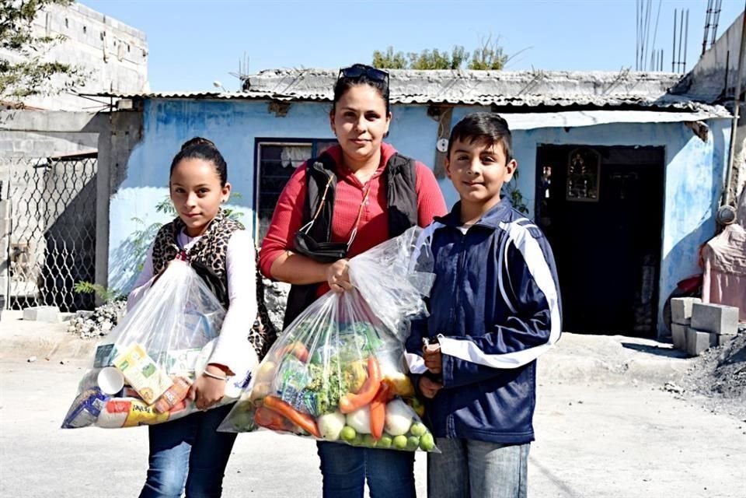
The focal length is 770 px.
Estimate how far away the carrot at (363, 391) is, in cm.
208.6
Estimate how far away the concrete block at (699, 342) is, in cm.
726.6
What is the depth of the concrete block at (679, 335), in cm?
781.2
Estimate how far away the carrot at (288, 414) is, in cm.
211.3
